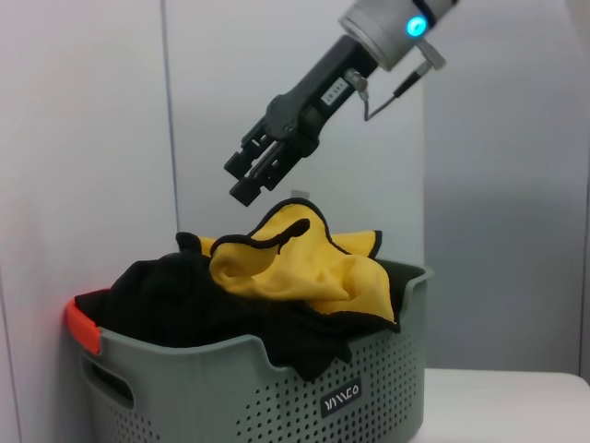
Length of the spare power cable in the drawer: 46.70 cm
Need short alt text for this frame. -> Robot gripper above a laundry basket of cloths
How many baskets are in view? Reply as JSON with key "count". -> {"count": 1}
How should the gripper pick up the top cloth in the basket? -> Pinch a raised fold and lift slowly
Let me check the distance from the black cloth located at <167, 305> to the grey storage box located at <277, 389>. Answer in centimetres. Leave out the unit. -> 13.1
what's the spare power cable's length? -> 46.70 cm
